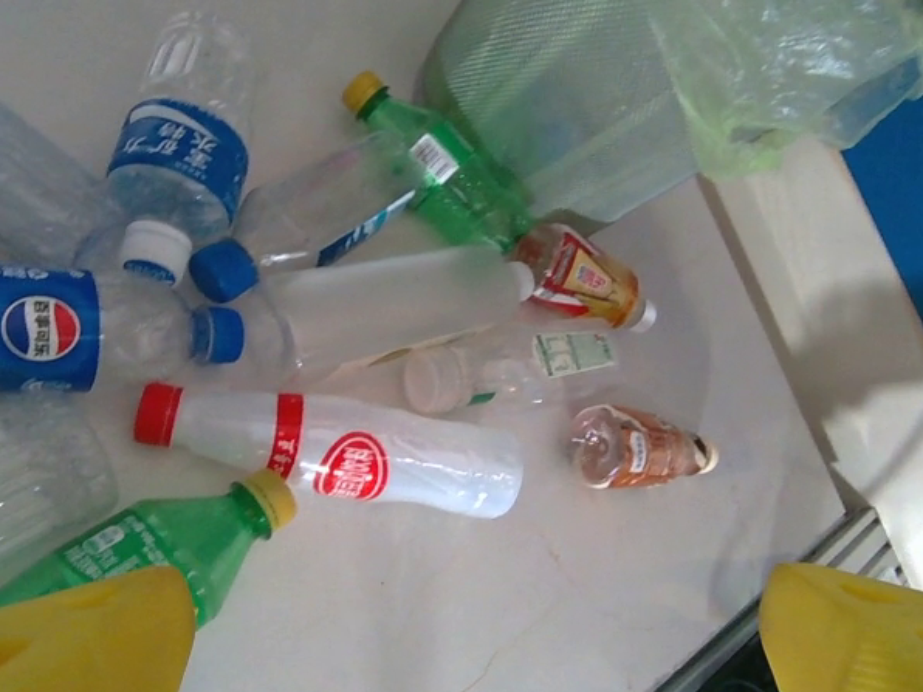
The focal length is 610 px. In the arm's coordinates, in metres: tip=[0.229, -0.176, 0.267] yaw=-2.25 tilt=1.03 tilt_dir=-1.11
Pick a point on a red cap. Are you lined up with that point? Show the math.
Red cap: at (158, 415)
Where the gripper would land if it went straight down: (169, 639)
Error right in the image ≈ -0.028 m
Error up in the image ≈ 0.097 m
Image right, in the arm's axes = (cos(yaw), sin(yaw)) = (cos(-2.25), sin(-2.25)) = (-0.628, -0.778)
Image up, in the arm's axes = (-sin(yaw), cos(yaw)) = (0.778, -0.628)
Move = error right × image right + error up × image up = -0.028 × (-0.628, -0.778) + 0.097 × (0.778, -0.628) = (0.093, -0.039) m
Goal = tip + move = (0.229, -0.176) + (0.093, -0.039) = (0.322, -0.215) m
Length of the move = √(0.093² + (-0.039)²) = 0.101 m
Lined up (within 0.02 m)? 0.101 ≥ 0.02, so no
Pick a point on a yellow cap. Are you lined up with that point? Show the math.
Yellow cap: at (270, 497)
Where the gripper would land if it went straight down: (169, 639)
Error right in the image ≈ 0.024 m
Error up in the image ≈ 0.061 m
Image right, in the arm's axes = (cos(yaw), sin(yaw)) = (cos(-2.25), sin(-2.25)) = (-0.628, -0.778)
Image up, in the arm's axes = (-sin(yaw), cos(yaw)) = (0.778, -0.628)
Move = error right × image right + error up × image up = 0.024 × (-0.628, -0.778) + 0.061 × (0.778, -0.628) = (0.032, -0.057) m
Goal = tip + move = (0.229, -0.176) + (0.032, -0.057) = (0.261, -0.233) m
Length of the move = √(0.032² + (-0.057)²) = 0.065 m
Lined up (within 0.02 m)? 0.065 ≥ 0.02, so no
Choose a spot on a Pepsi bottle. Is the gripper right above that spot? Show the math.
Pepsi bottle: at (61, 327)
Where the gripper would land if it went straight down: (169, 639)
Error right in the image ≈ -0.074 m
Error up in the image ≈ 0.116 m
Image right, in the arm's axes = (cos(yaw), sin(yaw)) = (cos(-2.25), sin(-2.25)) = (-0.628, -0.778)
Image up, in the arm's axes = (-sin(yaw), cos(yaw)) = (0.778, -0.628)
Move = error right × image right + error up × image up = -0.074 × (-0.628, -0.778) + 0.116 × (0.778, -0.628) = (0.137, -0.015) m
Goal = tip + move = (0.229, -0.176) + (0.137, -0.015) = (0.366, -0.191) m
Length of the move = √(0.137² + (-0.015)²) = 0.138 m
Lined up (within 0.02 m)? 0.138 ≥ 0.02, so no
